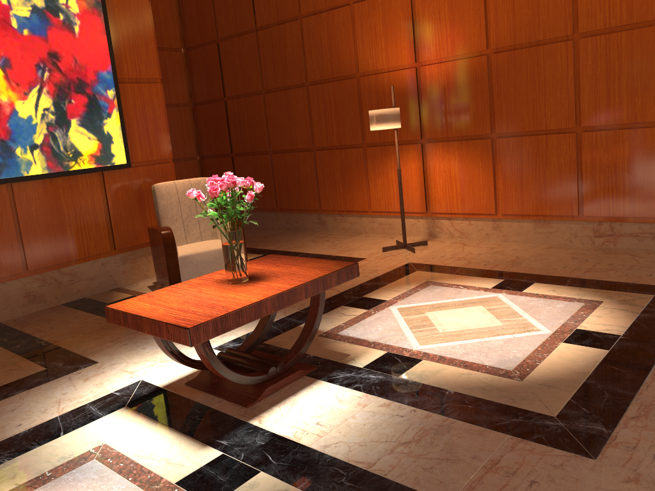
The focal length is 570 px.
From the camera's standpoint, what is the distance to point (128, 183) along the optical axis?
548 cm

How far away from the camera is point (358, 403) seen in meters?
2.70

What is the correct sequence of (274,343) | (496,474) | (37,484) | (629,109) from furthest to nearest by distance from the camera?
(629,109), (274,343), (37,484), (496,474)

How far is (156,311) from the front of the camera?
2.67 metres

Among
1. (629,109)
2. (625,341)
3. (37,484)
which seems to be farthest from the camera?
(629,109)

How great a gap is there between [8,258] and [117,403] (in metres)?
2.40

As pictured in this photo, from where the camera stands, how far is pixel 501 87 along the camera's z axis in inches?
213

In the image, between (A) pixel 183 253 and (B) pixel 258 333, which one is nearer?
(B) pixel 258 333

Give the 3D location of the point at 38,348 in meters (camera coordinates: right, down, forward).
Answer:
(-2.01, 0.88, 3.95)

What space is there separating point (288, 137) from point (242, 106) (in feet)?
3.19

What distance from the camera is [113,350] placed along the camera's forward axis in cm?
377

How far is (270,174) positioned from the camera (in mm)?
7746

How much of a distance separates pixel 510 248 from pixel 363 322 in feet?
7.44

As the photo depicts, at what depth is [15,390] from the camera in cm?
327

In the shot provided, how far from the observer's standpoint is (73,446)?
2.57 meters

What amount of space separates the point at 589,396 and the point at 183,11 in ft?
25.2

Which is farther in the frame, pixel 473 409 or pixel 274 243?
pixel 274 243

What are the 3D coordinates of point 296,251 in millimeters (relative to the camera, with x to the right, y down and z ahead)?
(-344, 319, 6288)

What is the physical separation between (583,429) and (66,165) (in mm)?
4465

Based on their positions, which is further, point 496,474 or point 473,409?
point 473,409

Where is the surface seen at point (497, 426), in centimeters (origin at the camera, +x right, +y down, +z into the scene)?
(72, 85, 238)

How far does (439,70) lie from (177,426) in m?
4.43

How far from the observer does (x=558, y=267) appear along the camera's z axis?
462cm
